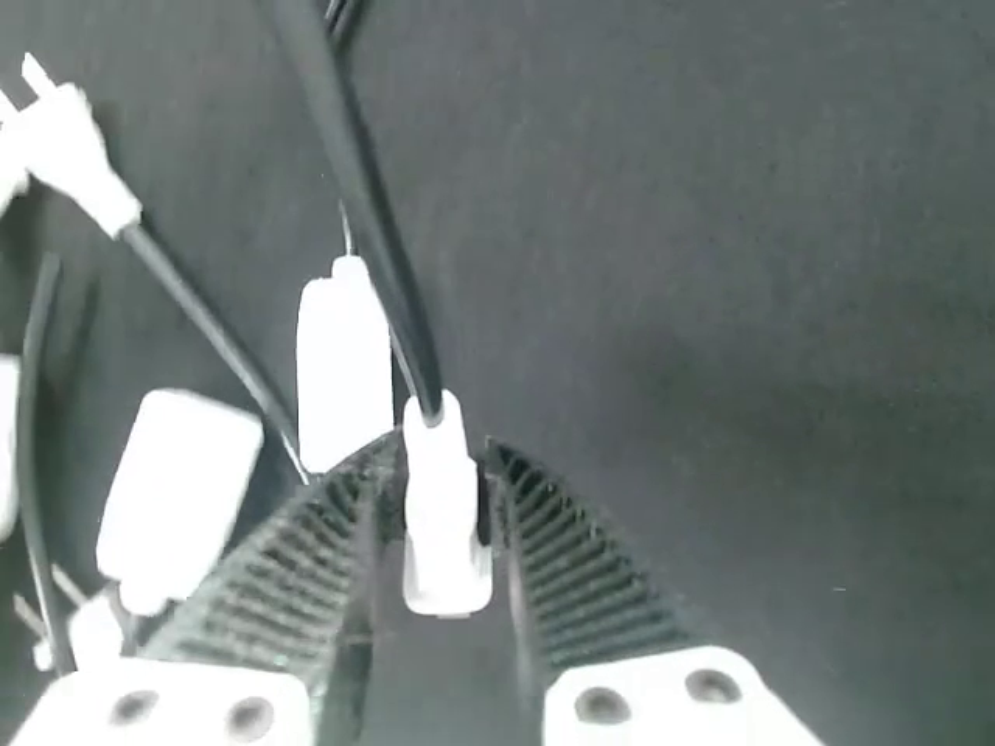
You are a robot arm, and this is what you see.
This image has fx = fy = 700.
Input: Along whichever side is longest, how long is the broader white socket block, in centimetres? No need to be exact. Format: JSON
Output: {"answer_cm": 6}
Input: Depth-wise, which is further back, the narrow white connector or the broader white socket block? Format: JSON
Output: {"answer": "broader white socket block"}
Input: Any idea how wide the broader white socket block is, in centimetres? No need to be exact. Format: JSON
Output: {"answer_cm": 3}
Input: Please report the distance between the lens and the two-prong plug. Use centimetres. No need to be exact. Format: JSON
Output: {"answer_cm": 20}
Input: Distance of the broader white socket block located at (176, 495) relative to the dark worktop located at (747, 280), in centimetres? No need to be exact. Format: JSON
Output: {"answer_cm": 17}
